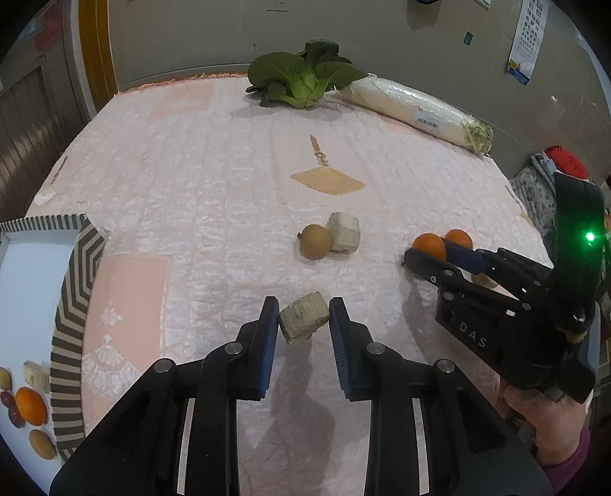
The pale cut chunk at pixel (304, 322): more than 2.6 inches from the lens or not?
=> yes
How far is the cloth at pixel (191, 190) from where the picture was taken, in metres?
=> ~0.199 metres
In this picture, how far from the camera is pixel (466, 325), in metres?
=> ~0.099 metres
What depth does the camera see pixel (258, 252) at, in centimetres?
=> ~17.7 centimetres
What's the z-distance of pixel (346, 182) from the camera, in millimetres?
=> ~234 millimetres
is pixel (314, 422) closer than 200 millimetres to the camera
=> yes
